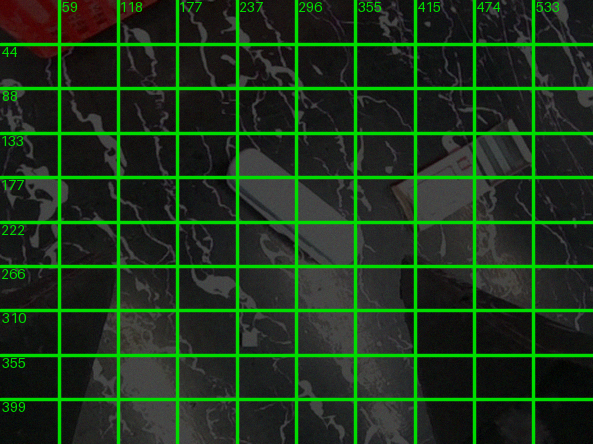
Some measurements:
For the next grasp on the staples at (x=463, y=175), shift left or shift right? Hmm, right.
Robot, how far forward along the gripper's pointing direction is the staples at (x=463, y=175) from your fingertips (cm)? 18.1cm forward.
